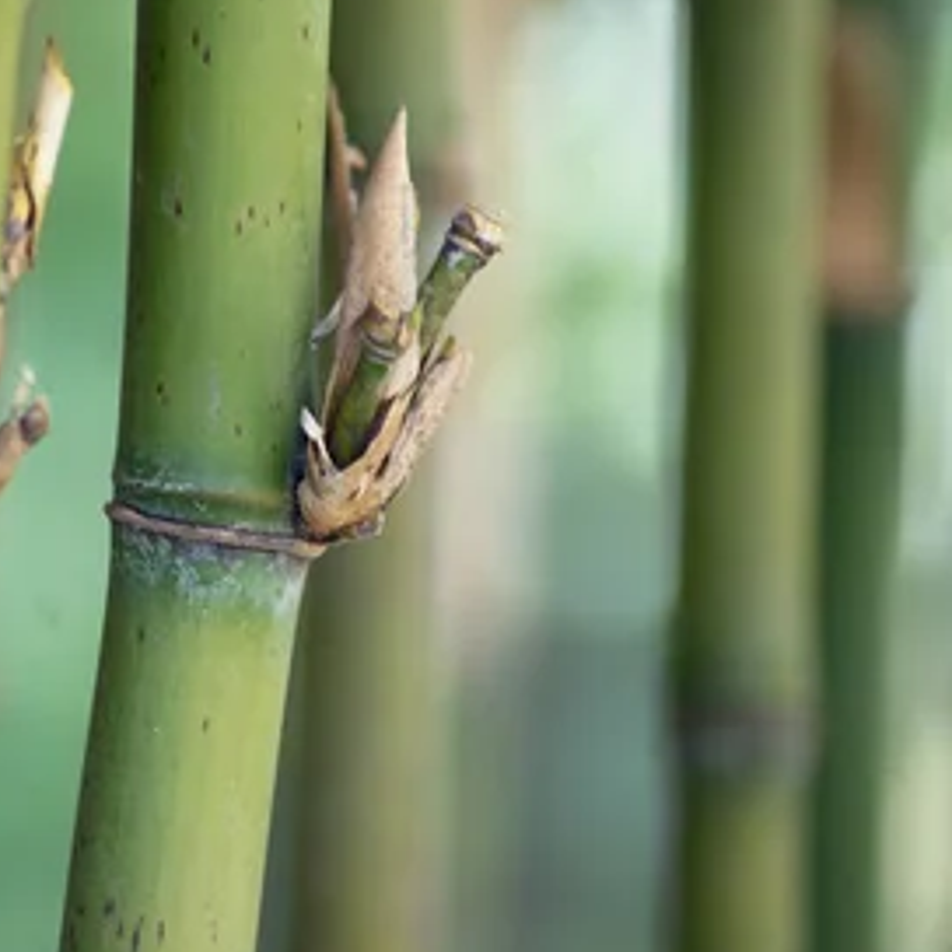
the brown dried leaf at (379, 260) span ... 40 millimetres
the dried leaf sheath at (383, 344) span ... 54 millimetres
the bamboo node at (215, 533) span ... 29 millimetres
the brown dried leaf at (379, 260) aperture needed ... 8 millimetres
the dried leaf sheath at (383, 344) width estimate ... 19 millimetres
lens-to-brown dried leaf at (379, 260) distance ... 418 millimetres
